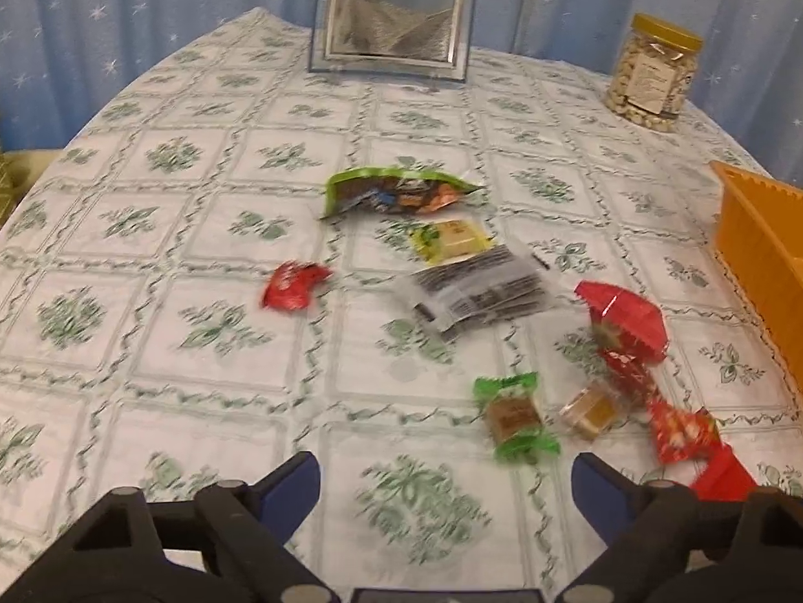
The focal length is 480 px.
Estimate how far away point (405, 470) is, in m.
0.197
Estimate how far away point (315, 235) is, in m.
0.286
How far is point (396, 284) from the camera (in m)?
0.269
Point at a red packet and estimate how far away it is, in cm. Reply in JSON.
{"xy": [289, 284], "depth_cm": 23.7}
